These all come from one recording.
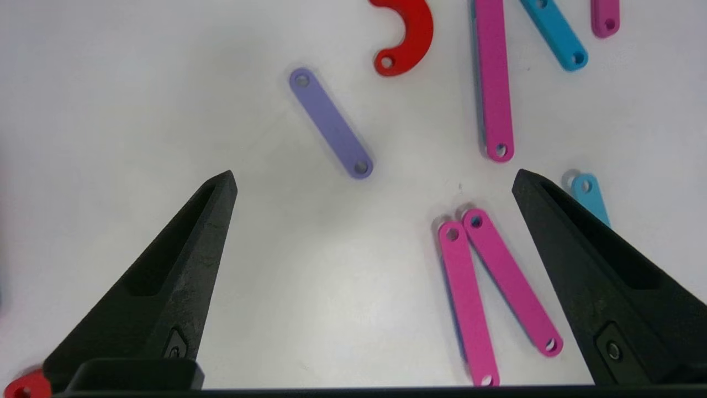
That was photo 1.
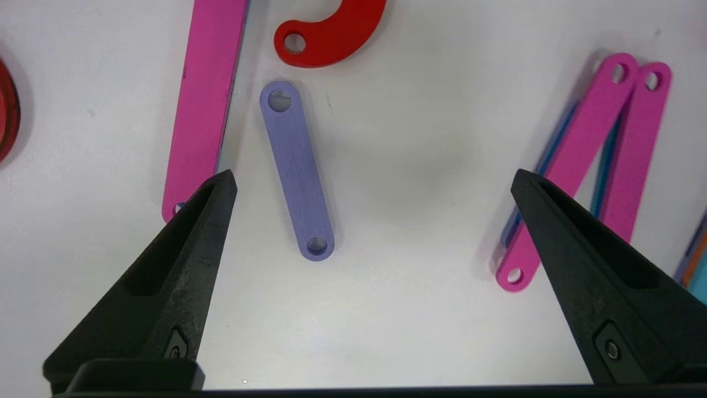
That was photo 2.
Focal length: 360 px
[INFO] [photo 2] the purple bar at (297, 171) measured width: 1.8 cm.
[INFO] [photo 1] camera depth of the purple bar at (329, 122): 24.5 cm.
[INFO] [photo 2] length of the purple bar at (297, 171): 8.8 cm.
